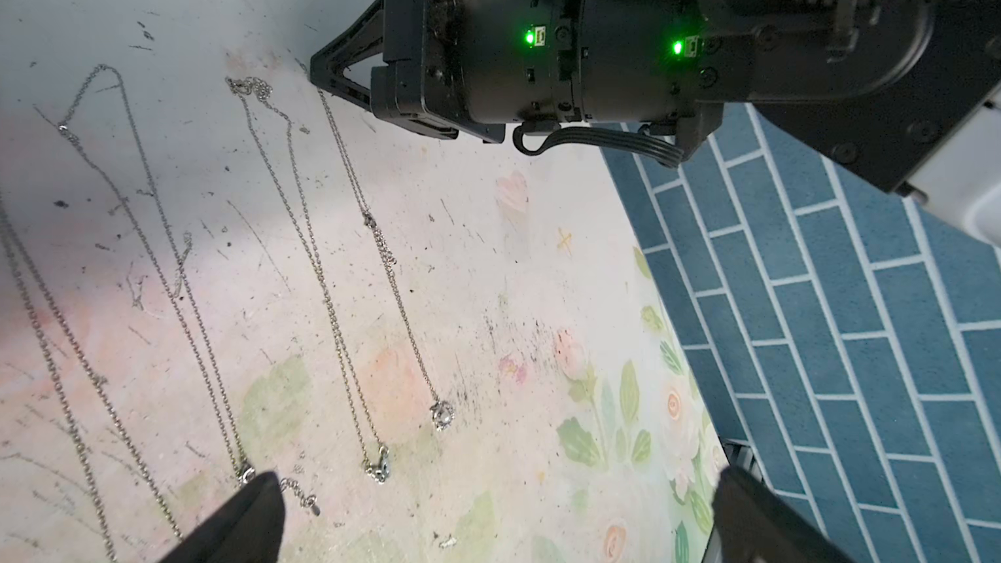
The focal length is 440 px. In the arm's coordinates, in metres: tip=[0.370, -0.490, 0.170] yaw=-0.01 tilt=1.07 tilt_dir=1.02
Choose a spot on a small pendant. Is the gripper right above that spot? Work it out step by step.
Small pendant: pixel (441, 411)
Going straight down, the gripper lands at: (267, 444)
Gap right in the image: about 0.095 m
Gap up in the image: about 0.013 m
Image right, in the arm's axes = (cos(yaw), sin(yaw)) = (cos(-0.01), sin(-0.01)) = (1.000, -0.010)
Image up, in the arm's axes = (-sin(yaw), cos(yaw)) = (0.010, 1.000)
Move = gap right * image right + gap up * image up = 0.095 * (1.000, -0.010) + 0.013 * (0.010, 1.000) = (0.095, 0.012) m
Target = tip + move = (0.370, -0.490) + (0.095, 0.012) = (0.465, -0.478) m
Distance to move = sqrt(0.095^2 + 0.012^2) = 0.096 m
Lined up (within 0.02 m)? 0.096 >= 0.02, so no
